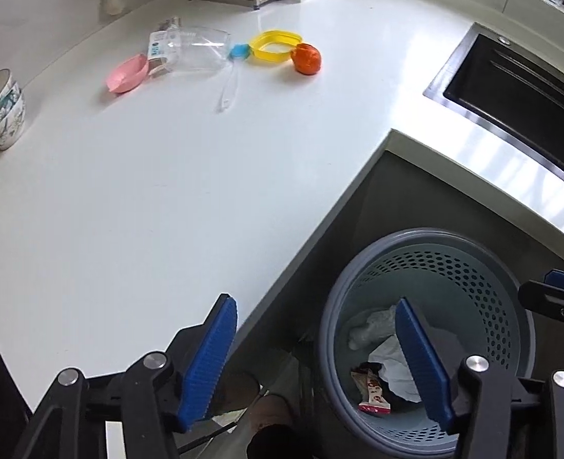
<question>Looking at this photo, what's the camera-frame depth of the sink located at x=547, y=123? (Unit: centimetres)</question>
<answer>About 51.6 cm.</answer>
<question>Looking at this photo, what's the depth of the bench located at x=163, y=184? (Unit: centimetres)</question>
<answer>About 30.5 cm.</answer>
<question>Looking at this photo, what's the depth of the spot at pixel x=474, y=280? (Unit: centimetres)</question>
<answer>About 36.0 cm.</answer>
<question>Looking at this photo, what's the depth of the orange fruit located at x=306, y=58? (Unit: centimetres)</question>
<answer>About 36.1 cm.</answer>
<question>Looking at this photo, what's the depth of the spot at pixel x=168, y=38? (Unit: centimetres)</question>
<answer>About 43.2 cm.</answer>
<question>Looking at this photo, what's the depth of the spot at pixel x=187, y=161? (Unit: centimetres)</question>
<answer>About 31.9 cm.</answer>
